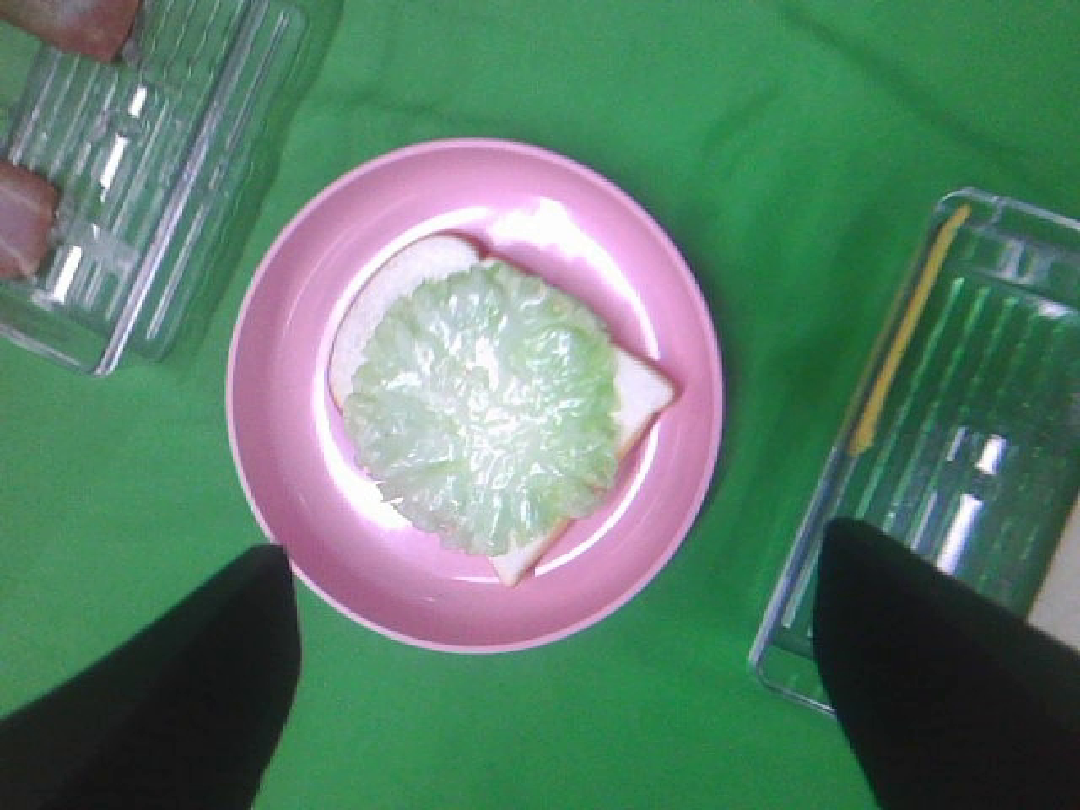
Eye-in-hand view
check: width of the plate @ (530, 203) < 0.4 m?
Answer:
yep
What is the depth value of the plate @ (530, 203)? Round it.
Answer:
That's 36 cm.
